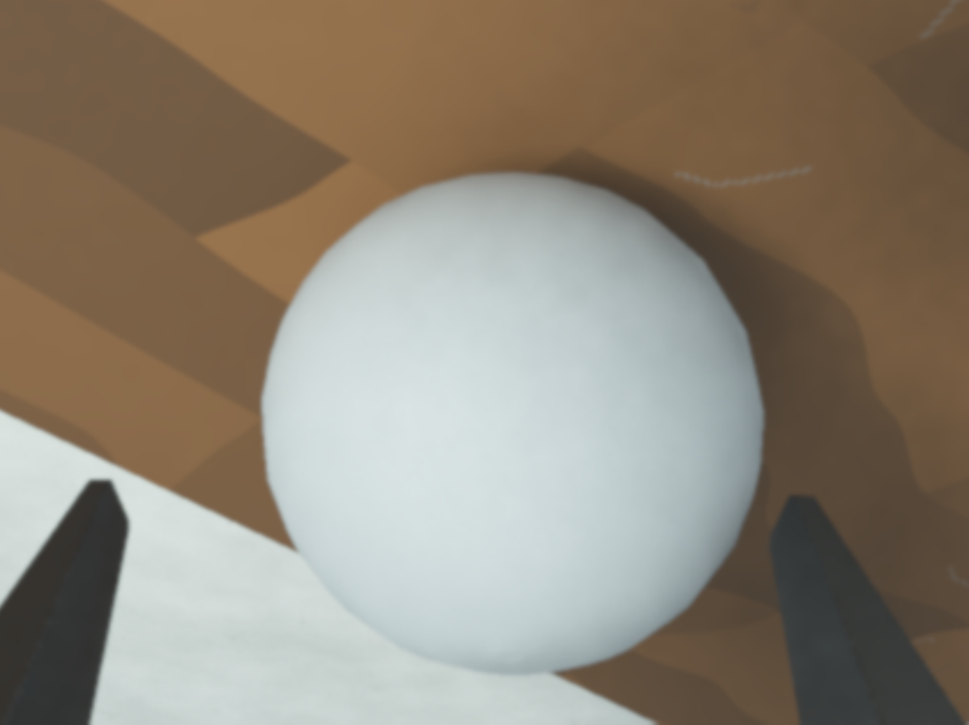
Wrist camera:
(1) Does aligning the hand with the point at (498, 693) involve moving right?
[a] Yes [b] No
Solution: [a] Yes
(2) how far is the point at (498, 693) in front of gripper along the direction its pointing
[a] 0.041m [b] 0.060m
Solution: [b] 0.060m
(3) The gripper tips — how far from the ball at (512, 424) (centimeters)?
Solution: 2.1cm
